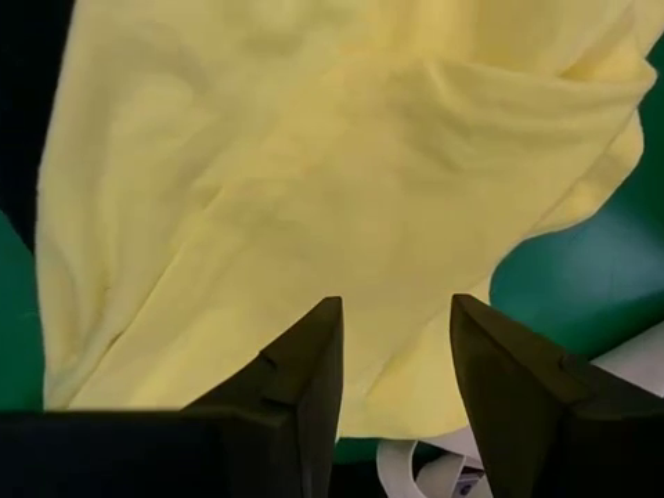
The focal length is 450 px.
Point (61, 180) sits 5.0 inches from the camera.
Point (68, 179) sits 5.0 inches from the camera.
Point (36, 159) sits 5.1 inches from the camera.
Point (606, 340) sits 12.6 inches from the camera.
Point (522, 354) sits 2.9 inches from the camera.
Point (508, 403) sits 3.0 inches from the camera.
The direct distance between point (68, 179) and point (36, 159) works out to 0.5 inches.
